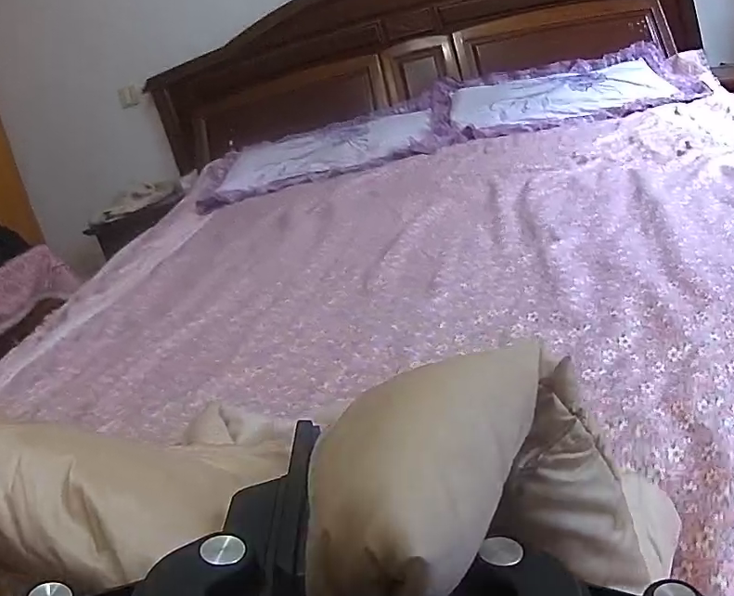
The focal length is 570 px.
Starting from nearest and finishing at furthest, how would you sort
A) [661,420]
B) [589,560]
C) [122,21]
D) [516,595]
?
[516,595] → [589,560] → [661,420] → [122,21]

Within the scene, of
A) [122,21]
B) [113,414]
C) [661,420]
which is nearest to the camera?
[661,420]

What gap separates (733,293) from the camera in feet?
1.36

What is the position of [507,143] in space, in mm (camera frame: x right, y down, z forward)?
(332, -365, 1298)

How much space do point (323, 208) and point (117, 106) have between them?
150.5 cm

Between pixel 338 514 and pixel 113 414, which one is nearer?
pixel 338 514

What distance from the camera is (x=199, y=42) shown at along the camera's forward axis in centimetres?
199.0

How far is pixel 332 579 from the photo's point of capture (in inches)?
2.75

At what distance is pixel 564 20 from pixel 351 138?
0.84 metres

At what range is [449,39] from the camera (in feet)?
5.86

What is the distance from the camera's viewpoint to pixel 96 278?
1.23 meters

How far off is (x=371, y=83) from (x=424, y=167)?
756 mm

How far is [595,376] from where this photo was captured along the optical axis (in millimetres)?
386

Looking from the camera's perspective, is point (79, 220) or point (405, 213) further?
point (79, 220)

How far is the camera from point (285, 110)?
1.95 meters

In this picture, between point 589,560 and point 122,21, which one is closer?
point 589,560

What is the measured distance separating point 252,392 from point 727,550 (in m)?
0.42

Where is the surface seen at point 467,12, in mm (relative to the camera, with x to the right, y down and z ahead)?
(344, -972, 1768)

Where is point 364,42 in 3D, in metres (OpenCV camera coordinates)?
(-0.007, -0.891, 1.867)

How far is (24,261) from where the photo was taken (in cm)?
170.3

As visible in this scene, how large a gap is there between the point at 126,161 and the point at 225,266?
5.106 feet

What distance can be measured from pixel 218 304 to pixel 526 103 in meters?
1.08

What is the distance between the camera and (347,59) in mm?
1875
